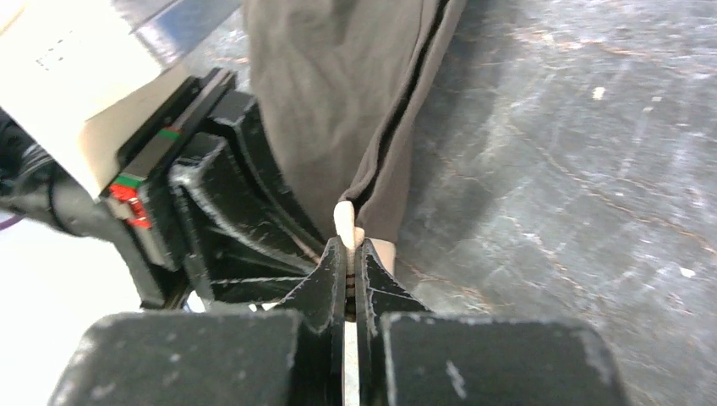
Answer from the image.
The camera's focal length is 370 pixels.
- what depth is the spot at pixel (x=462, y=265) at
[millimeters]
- 184 mm.
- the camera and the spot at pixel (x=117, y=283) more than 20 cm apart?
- Yes.
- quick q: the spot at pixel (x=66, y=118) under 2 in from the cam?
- No.
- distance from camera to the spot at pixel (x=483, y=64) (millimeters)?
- 185 mm.
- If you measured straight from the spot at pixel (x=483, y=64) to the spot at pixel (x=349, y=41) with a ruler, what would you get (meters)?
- 0.082 m.
